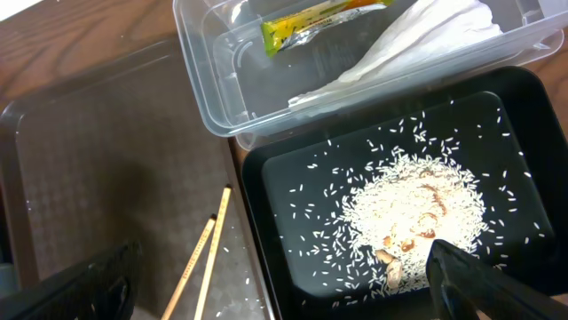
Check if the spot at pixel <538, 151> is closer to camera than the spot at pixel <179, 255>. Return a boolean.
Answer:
True
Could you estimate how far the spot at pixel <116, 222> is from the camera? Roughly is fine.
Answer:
Around 34 cm.
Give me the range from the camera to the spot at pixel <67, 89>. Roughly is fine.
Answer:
Around 36 cm.
